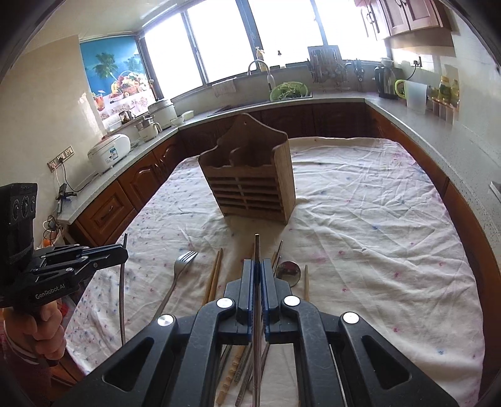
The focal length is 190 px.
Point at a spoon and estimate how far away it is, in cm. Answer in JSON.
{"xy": [287, 271], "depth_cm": 25.1}
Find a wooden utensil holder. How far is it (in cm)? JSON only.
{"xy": [247, 171], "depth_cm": 29.6}
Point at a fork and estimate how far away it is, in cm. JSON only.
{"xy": [185, 259], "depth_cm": 31.9}
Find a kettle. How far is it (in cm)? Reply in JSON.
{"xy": [385, 75], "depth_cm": 77.3}
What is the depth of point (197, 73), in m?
1.665
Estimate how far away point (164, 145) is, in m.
1.296
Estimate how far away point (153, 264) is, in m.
0.338
